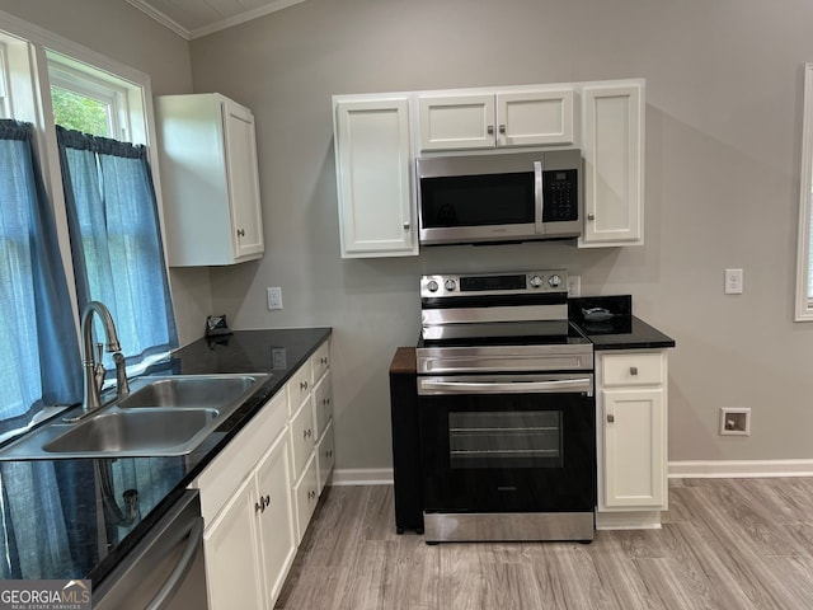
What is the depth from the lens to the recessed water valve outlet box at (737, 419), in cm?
328.9
